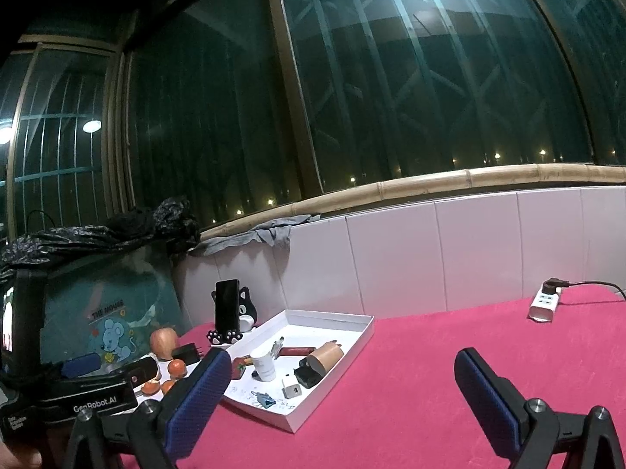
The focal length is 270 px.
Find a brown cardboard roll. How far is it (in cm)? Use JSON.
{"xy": [322, 360], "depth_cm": 41.9}
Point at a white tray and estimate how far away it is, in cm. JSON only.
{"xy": [305, 329], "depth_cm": 63.6}
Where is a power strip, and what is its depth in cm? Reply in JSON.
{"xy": [543, 307], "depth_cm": 40.6}
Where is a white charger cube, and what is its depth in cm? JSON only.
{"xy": [291, 385], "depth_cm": 39.0}
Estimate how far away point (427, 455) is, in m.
0.24
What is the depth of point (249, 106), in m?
0.73
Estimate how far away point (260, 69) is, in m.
0.69
